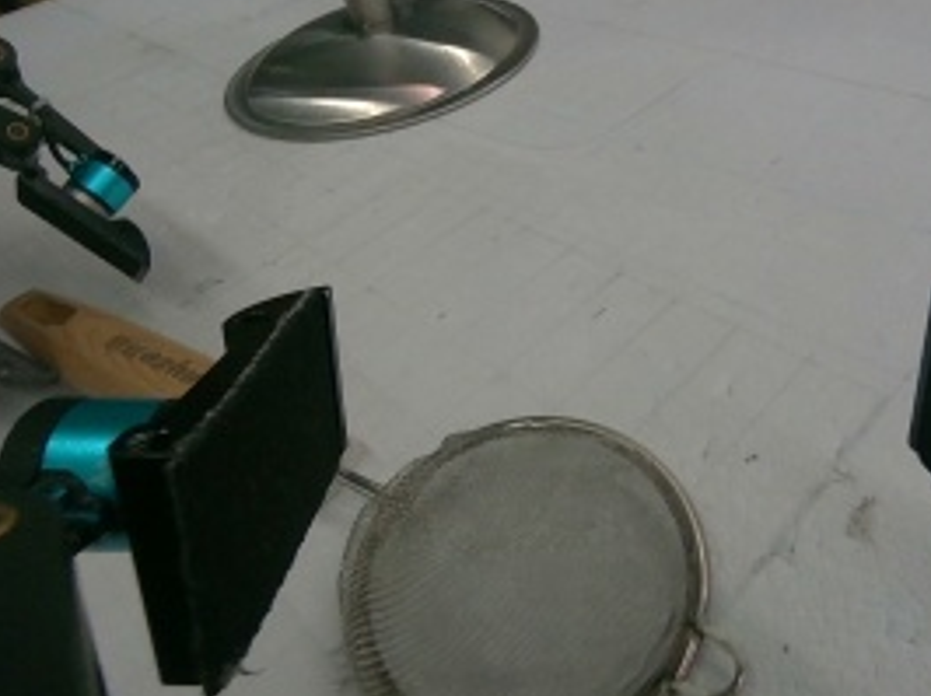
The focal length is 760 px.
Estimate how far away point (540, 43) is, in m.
0.348
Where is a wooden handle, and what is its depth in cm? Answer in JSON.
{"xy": [113, 361], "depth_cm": 19.0}
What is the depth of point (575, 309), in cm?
21.0
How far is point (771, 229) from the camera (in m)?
0.223
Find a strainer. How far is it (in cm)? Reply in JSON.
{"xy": [526, 571], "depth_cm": 15.3}
